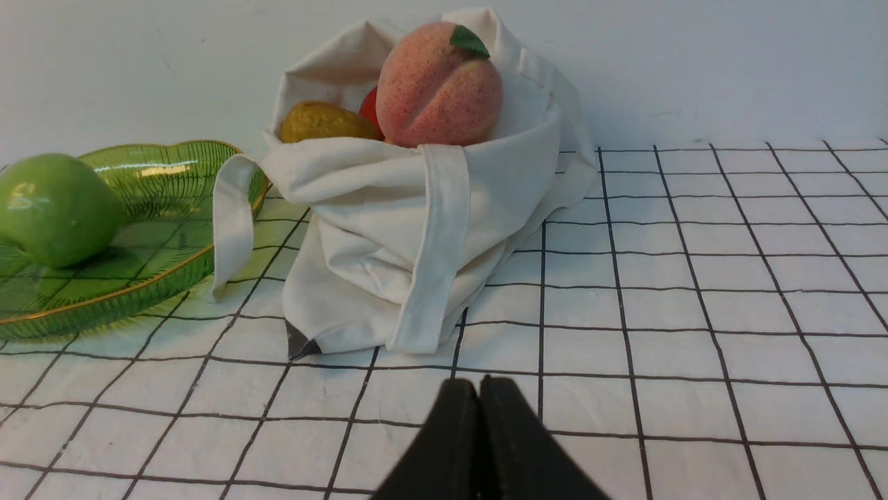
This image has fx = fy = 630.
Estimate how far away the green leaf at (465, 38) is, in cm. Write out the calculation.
Actual size ≈ 2.5 cm
Endpoints: (452, 33), (485, 46)
Size in the image = √((485 − 452)² + (46 − 33)²) = 35 px
Distance from the camera = focal length × actual size ÷ size in the image = 630 × 2.5 ÷ 35 = 45.0 cm
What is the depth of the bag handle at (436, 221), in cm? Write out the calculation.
Actual size ≈ 12.2 cm
Endpoints: (415, 353), (449, 146)
Size in the image = √((449 − 415)² + (353 − 146)²) = 210 px
Distance from the camera = focal length × actual size ÷ size in the image = 630 × 12.2 ÷ 210 = 36.6 cm
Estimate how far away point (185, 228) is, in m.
0.520
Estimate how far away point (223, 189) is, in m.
0.447
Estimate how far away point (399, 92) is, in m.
0.428
